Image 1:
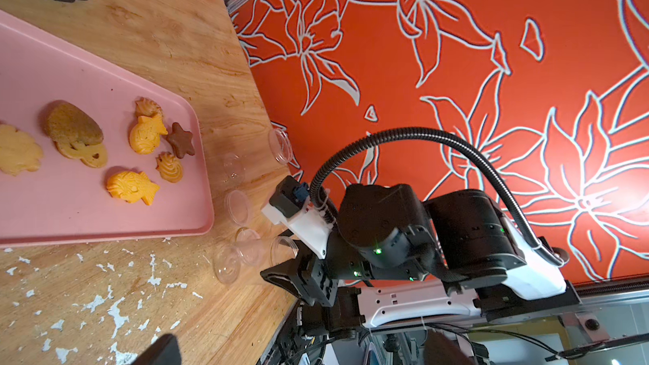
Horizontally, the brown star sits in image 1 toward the left.
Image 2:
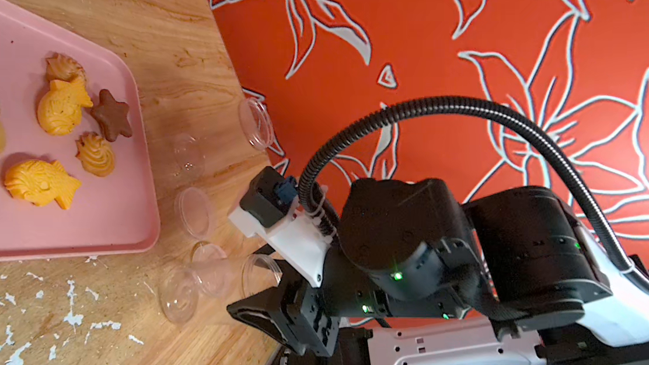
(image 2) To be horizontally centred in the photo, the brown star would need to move right.
